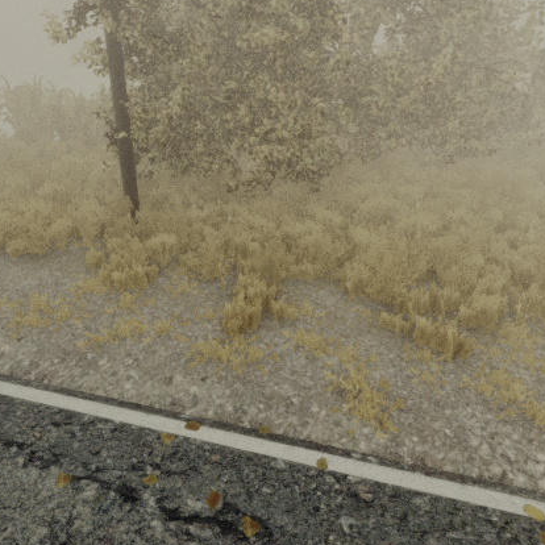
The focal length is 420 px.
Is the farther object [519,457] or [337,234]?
[337,234]

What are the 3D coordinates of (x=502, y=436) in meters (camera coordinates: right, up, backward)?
(2.19, -1.58, -4.34)

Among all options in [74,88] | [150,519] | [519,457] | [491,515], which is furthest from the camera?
[74,88]

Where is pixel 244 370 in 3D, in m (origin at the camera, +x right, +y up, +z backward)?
(-0.35, -1.14, -4.90)

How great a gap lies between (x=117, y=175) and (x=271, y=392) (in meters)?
7.74

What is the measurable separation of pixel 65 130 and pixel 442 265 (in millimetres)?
12068

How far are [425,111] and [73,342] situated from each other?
850cm

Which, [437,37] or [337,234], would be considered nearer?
[337,234]

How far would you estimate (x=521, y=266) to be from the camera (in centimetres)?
700

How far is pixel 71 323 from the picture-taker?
17.9ft

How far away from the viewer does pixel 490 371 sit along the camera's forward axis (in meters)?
5.11

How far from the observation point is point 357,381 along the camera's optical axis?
4775 millimetres

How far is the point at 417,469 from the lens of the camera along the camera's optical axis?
12.6 feet

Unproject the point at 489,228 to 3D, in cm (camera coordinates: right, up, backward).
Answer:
(388, 81, -804)

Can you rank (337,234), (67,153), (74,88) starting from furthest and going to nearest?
(74,88), (67,153), (337,234)

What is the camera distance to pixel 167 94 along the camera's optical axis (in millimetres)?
8060

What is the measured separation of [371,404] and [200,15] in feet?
25.3

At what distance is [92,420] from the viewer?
13.0 ft

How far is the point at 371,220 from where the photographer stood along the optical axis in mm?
8481

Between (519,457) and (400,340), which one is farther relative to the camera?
(400,340)

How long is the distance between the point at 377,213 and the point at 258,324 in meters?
3.94

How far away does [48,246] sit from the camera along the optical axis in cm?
689

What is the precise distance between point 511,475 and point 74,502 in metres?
3.72
